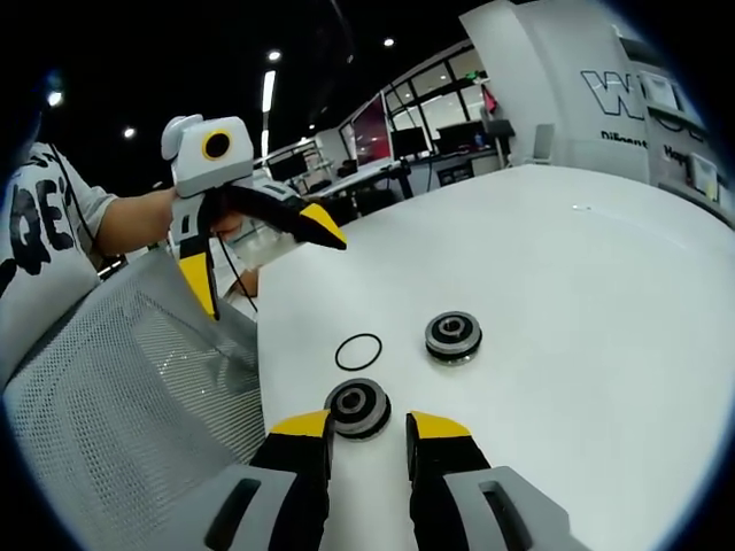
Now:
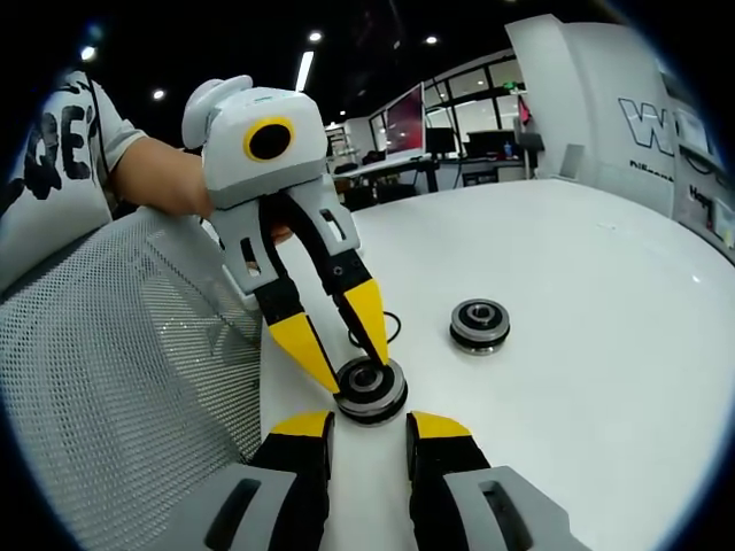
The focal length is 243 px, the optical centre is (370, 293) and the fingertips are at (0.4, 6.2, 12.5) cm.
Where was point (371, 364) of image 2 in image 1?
[356, 387]
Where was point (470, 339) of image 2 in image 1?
[444, 353]
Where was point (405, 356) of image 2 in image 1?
[387, 374]
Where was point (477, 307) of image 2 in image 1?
[447, 321]
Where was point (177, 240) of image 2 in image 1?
[168, 286]
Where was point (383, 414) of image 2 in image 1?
[371, 429]
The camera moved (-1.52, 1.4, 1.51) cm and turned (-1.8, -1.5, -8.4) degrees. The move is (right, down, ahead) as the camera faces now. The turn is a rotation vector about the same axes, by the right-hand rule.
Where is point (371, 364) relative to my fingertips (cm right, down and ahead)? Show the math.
In image 1: (356, 387)
Lens distortion: too large to triangulate
Depth by eye: about 13.7 cm
Right of the camera = (x - centre x) * depth / focal length = (371 - 370) * 13.7 / 243 = 0.1 cm
Down from the camera = (y - centre y) * depth / focal length = (364 - 293) * 13.7 / 243 = 4.0 cm
Offset = (right, down, depth) - fingertips = (0.1, 4.0, 13.7) - (0.4, 6.2, 12.5) = (-0.3, -2.2, 1.2) cm
Between the fingers? no
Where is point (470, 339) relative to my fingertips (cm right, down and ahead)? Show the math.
In image 1: (444, 353)
Lens distortion: too large to triangulate
Depth by eye: about 14.4 cm
Right of the camera: about 6.4 cm
Down from the camera: about 2.9 cm
Offset = (right, down, depth) - fingertips = (6.4, 2.9, 14.4) - (0.4, 6.2, 12.5) = (6.0, -3.3, 1.9) cm
Between the fingers? no
